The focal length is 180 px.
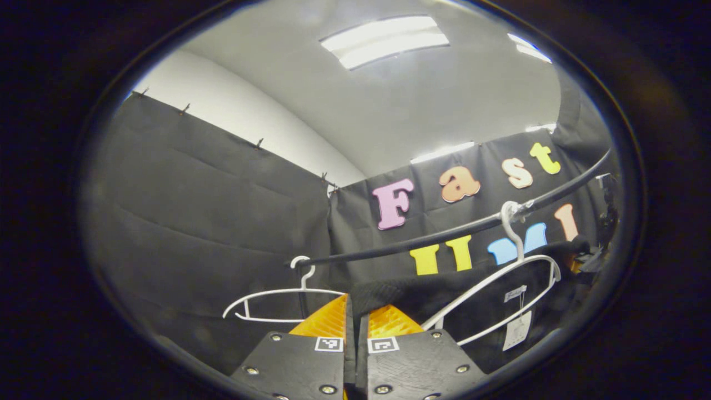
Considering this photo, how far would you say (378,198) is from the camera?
119.6cm

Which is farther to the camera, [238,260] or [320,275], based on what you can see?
[320,275]

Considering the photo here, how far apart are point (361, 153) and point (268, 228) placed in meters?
2.186

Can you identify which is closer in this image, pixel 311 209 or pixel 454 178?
pixel 454 178

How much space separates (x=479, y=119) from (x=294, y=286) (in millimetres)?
2731

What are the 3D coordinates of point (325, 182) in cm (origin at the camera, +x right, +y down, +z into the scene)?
(-26.4, -19.5, 155.3)

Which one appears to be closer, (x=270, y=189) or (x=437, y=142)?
(x=270, y=189)

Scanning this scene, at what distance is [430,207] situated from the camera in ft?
3.107

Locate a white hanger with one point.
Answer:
(487, 281)

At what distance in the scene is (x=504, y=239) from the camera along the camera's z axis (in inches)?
23.48

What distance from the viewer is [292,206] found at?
43.04 inches

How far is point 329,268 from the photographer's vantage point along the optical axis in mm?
1064

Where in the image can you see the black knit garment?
[490,310]

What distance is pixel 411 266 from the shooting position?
80.4 centimetres

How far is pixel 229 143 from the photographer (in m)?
0.871

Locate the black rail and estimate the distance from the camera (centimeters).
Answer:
[444,233], 23.8 centimeters

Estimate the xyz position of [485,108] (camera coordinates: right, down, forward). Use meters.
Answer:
(1.635, -1.328, 1.472)

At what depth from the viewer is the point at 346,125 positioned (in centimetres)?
224.1

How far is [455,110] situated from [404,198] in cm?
167.9

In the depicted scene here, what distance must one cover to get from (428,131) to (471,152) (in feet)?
4.546
